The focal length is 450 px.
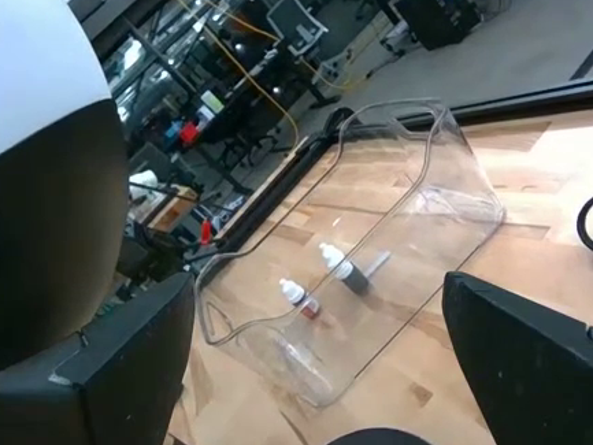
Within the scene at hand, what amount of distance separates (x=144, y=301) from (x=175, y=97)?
4.306 metres

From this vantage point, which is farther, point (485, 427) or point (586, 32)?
point (586, 32)

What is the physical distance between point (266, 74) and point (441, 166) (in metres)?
4.240

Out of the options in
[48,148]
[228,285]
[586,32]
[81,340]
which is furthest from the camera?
[586,32]

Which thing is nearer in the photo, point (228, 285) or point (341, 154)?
point (228, 285)

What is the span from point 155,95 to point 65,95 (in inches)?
167.50

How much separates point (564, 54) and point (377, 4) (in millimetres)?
3081

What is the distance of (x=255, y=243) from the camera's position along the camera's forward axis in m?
0.746

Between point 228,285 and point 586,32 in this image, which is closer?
point 228,285

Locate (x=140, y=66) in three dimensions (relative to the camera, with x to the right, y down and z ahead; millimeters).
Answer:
(-1402, -1401, 3957)

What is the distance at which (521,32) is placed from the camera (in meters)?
2.633

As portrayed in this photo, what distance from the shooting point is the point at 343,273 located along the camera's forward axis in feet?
1.428

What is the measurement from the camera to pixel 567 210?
321 mm

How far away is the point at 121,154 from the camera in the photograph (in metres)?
0.140

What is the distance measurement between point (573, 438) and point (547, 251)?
10.67 inches

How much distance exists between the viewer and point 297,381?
0.402m

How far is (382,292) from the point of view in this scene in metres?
0.407

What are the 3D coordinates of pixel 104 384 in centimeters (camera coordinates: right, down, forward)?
(-2.7, 2.3, 6.1)

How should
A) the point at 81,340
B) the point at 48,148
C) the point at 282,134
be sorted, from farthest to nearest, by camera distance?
the point at 282,134
the point at 48,148
the point at 81,340

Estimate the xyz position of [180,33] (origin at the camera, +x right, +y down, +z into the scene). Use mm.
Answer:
(-1063, -1723, 4027)

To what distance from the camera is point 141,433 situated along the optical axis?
74mm

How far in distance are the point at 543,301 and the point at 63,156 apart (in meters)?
0.282

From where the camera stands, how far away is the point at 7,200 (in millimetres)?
104
